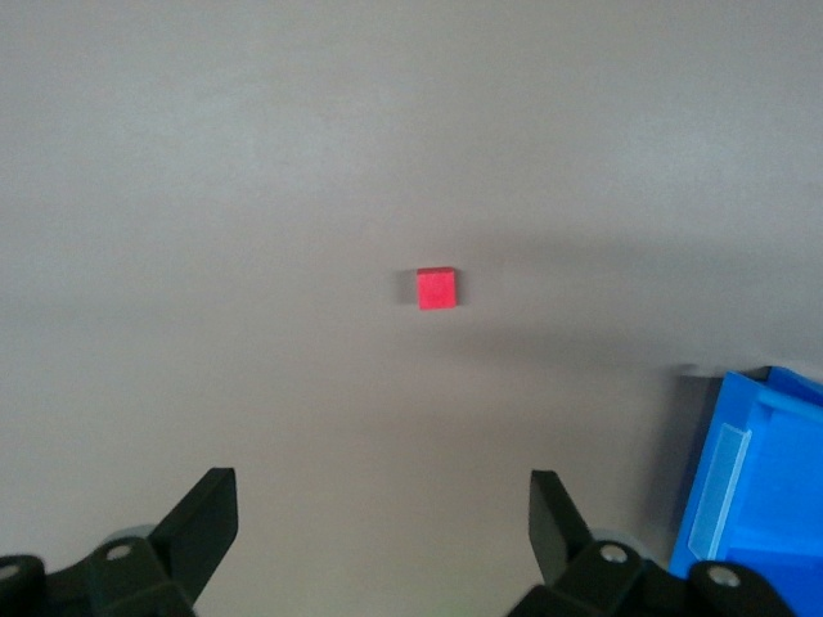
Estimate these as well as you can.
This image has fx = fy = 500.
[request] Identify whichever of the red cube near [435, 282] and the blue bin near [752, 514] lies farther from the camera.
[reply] It would be the blue bin.
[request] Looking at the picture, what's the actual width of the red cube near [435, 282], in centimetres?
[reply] I'd estimate 3.4 cm.
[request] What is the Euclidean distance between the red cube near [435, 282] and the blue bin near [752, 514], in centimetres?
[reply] Just about 43.9 cm.
